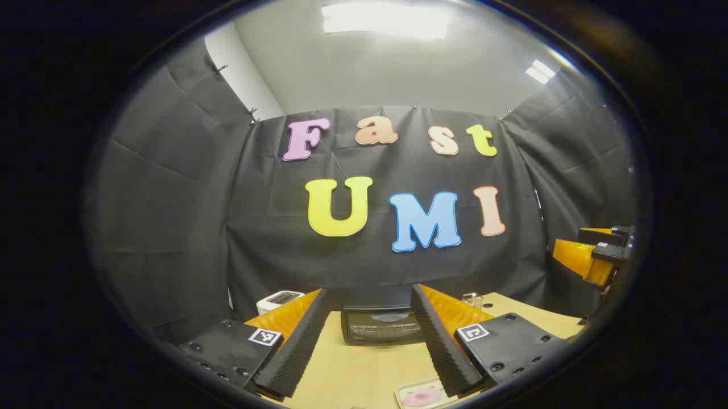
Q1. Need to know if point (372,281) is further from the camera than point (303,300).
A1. Yes

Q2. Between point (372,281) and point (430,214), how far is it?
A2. The segment joining point (430,214) and point (372,281) has a length of 18.9 in.

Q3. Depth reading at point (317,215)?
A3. From the lens, point (317,215) is about 36.4 in away.

